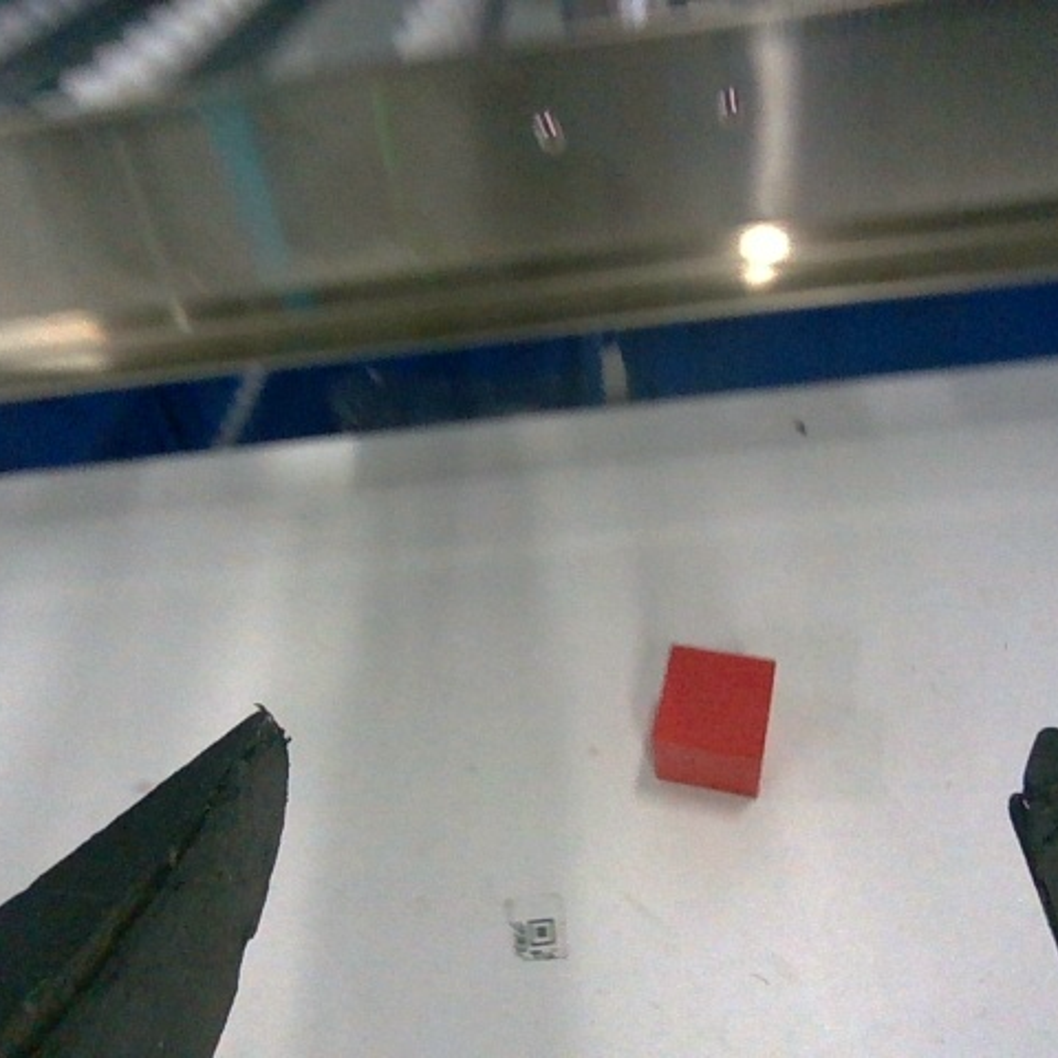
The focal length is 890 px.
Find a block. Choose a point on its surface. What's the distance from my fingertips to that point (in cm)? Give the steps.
Where the fingertips would meet: pixel (655, 755), depth ~ 10.1 cm
Block: pixel (713, 719), depth ~ 28.2 cm
Forward = object depth - fingertip depth = 28.2 - 10.1 = 18.1 cm
Right of the fingertips ~ 3.4 cm
Down from the fingertips ~ 2.9 cm
Straight-line distance = sqrt(forward**2 + right**2 + down**2) = sqrt(18.1**2 + 3.4**2 + 2.9**2) = 18.6 cm
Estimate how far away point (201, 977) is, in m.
0.087
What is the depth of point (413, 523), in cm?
39.3
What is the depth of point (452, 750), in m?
0.322
